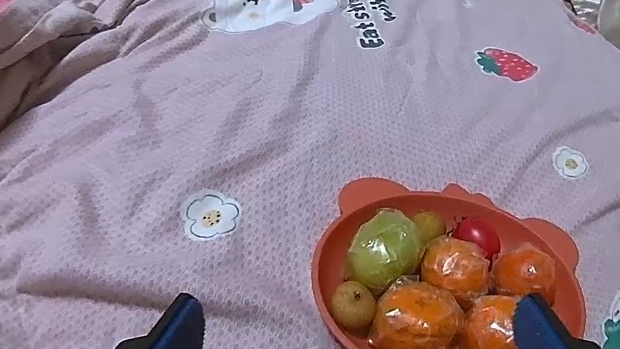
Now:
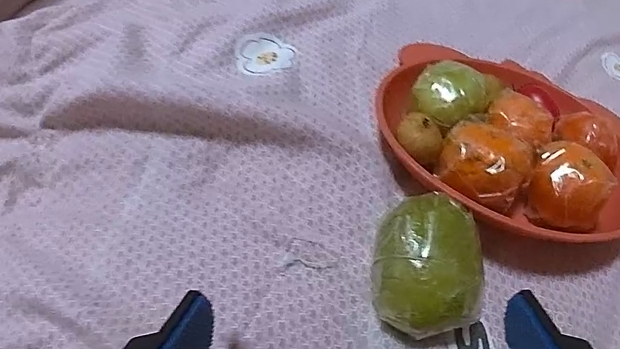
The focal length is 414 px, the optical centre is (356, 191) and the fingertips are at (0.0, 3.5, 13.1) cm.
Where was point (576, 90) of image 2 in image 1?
[522, 205]
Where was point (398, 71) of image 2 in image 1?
[337, 223]
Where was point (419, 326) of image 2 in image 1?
out of view
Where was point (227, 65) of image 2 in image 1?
[175, 230]
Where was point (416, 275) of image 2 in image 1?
out of view
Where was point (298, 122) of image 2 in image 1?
[240, 300]
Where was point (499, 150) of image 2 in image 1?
[426, 319]
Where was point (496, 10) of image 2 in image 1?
[442, 117]
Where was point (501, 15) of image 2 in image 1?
[448, 123]
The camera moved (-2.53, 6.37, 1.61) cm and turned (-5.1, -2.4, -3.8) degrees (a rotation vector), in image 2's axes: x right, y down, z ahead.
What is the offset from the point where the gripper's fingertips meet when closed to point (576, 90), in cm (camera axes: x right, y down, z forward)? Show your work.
Same point in image 1: (522, 205)
Lens distortion: too large to triangulate
Depth ~ 25.4 cm
Right of the camera ~ 15.4 cm
Down from the camera ~ -7.1 cm
Offset = (right, down, depth) - fingertips = (15.4, -7.1, 25.4) - (0.0, 3.5, 13.1) = (15.4, -10.6, 12.3) cm
Would the fingertips close on that exact spot? no
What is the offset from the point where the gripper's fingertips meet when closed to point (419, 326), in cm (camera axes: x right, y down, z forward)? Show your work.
Same point in image 1: out of view, so can't triangulate
Depth ~ 14.1 cm
Right of the camera ~ 2.3 cm
Down from the camera ~ 4.8 cm
Offset = (right, down, depth) - fingertips = (2.3, 4.8, 14.1) - (0.0, 3.5, 13.1) = (2.3, 1.3, 1.0) cm
Would the fingertips close on that exact spot? maybe
